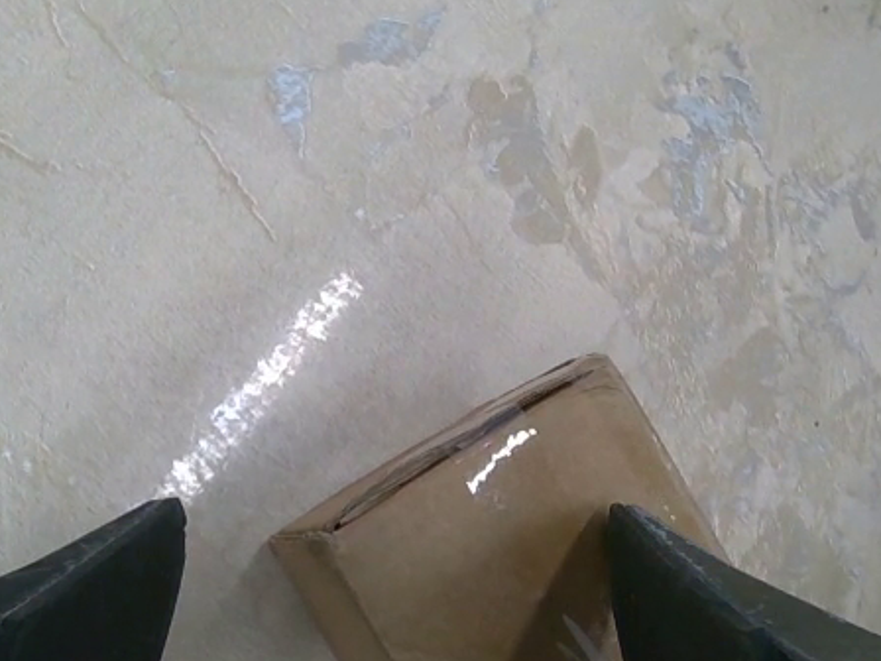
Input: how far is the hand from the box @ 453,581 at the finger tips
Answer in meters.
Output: 0.020
